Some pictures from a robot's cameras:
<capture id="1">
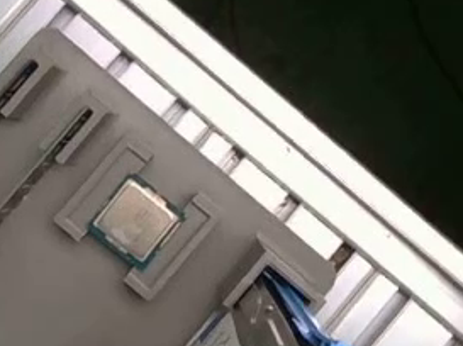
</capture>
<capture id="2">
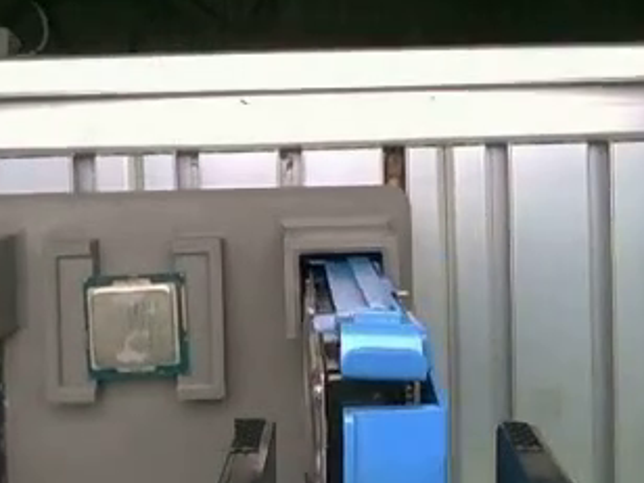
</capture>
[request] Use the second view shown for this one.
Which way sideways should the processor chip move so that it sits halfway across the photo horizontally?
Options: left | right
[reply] right
